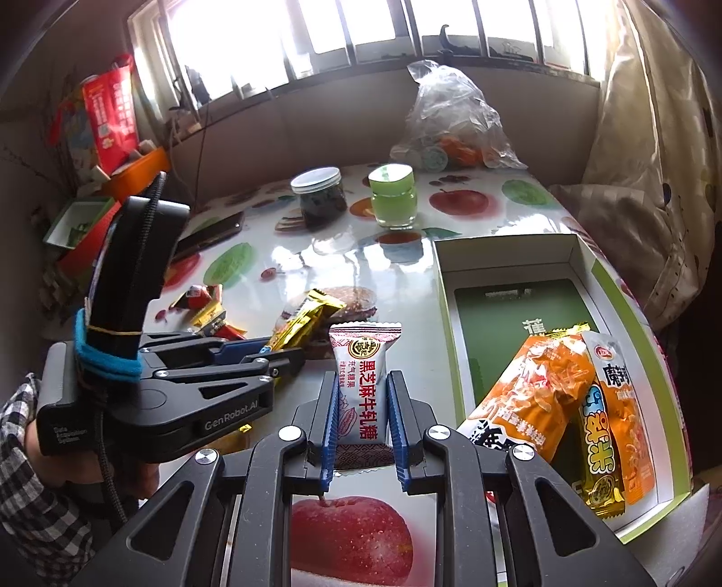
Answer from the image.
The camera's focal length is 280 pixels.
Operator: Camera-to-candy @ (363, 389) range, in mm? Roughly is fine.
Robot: 109 millimeters.
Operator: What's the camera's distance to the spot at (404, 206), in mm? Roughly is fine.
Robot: 301 millimeters.
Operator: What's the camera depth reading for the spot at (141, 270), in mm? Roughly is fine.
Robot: 79 millimeters.
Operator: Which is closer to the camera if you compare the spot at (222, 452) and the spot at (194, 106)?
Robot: The spot at (222, 452).
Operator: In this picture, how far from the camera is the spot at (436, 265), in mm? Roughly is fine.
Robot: 205 millimeters.
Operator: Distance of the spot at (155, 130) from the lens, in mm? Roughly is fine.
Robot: 500 millimeters.
